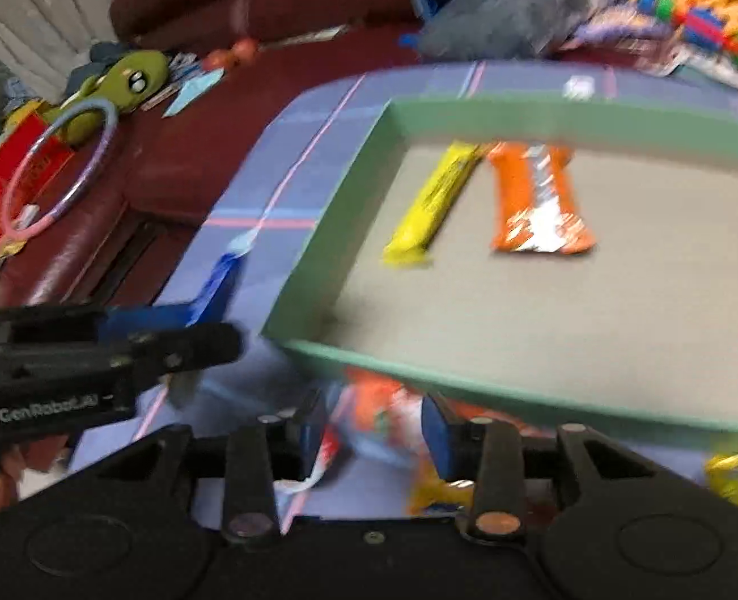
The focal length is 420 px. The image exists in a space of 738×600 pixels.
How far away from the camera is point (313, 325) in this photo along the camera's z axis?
300 millimetres

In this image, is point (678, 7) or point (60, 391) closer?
point (60, 391)

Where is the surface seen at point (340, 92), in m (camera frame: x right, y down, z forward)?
(-0.038, -0.281, 0.524)

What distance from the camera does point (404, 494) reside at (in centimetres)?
23.1

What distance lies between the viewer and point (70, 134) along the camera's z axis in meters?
1.074

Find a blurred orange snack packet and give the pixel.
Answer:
(385, 408)

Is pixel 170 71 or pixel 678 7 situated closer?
pixel 678 7

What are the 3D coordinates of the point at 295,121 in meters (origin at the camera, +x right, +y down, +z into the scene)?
(-0.097, -0.235, 0.517)

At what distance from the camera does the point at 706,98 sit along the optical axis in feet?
1.027

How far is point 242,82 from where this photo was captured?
0.891 metres

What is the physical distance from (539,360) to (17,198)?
4.992ft

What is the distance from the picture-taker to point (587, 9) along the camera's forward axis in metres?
0.449

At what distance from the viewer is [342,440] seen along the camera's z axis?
262 mm

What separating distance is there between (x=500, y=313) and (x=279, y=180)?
0.292 m

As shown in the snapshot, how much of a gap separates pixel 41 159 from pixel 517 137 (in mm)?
1458

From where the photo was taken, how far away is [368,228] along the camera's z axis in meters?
0.345

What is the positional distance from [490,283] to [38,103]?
187.0cm

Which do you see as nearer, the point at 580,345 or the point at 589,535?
the point at 589,535
